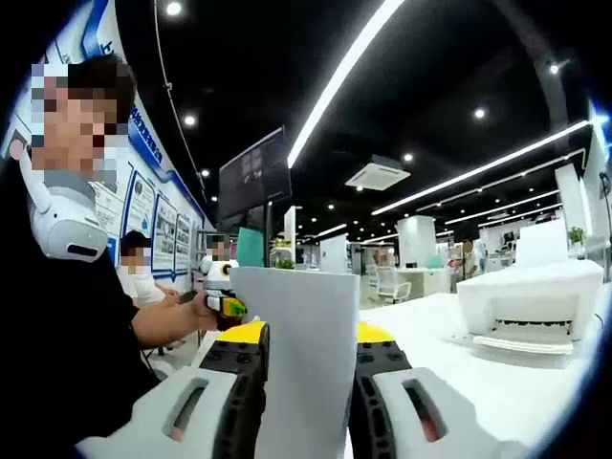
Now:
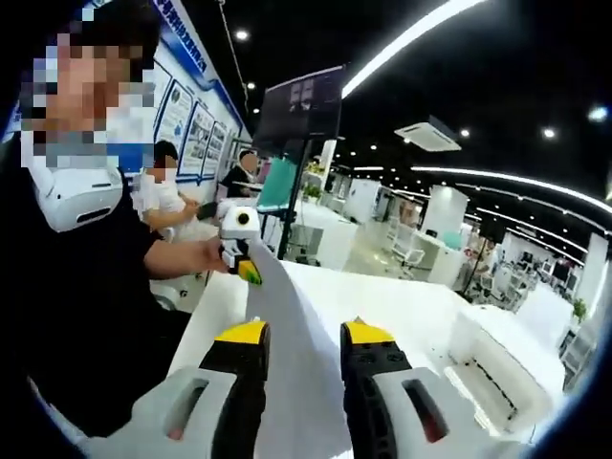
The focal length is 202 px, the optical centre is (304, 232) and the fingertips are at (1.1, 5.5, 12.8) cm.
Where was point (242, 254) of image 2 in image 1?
[227, 296]
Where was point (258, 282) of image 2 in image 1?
[243, 311]
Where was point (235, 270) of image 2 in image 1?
[221, 310]
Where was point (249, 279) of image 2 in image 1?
[234, 311]
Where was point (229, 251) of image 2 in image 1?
[213, 295]
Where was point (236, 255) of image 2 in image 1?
[221, 297]
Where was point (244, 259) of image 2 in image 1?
[229, 297]
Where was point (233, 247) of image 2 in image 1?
[218, 294]
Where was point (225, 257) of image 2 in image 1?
[210, 301]
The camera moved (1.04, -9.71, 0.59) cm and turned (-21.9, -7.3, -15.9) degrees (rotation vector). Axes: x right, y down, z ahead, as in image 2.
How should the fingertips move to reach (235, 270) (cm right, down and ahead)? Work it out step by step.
Same point in image 1: (221, 310)
Lens distortion: large, but it mostly cancels out here
Corrected for the turn = (221, 310) rotated by (21.9, 7.3, 15.9) degrees = (247, 209)
Disparity in y = 209 - 270 = -61 px
Pixels from centre = 209 - 232 = -23 px
Depth = (focal length * move down - pixels from centre * move ahead) / disparity = (202 * (-9.71) - (-23) * 0.59) / (-61) = (-1961.42 - (-13.57)) / (-61) = -1947.85 / (-61) = 31.9 cm
Right of the camera: about -11.6 cm
Down from the camera: about 6.3 cm
Offset = (right, down, depth) - fingertips = (-11.6, 6.3, 31.9) - (1.1, 5.5, 12.8) = (-12.7, 0.8, 19.1) cm
Between the fingers? no
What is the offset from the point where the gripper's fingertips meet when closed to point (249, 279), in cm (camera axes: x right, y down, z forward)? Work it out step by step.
Same point in image 1: (234, 311)
Lens distortion: small
Corrected for the turn = (234, 311) rotated by (21.9, 7.3, 15.9) degrees = (258, 213)
Disparity in y = 213 - 279 = -66 px
Pixels from centre = 213 - 232 = -19 px
Depth = (focal length * move down - pixels from centre * move ahead) / disparity = (202 * (-9.71) - (-19) * 0.59) / (-66) = (-1961.42 - (-11.21)) / (-66) = -1950.21 / (-66) = 29.5 cm
Right of the camera: about -8.5 cm
Down from the camera: about 7.2 cm
Offset = (right, down, depth) - fingertips = (-8.5, 7.2, 29.5) - (1.1, 5.5, 12.8) = (-9.6, 1.7, 16.7) cm
Between the fingers? no
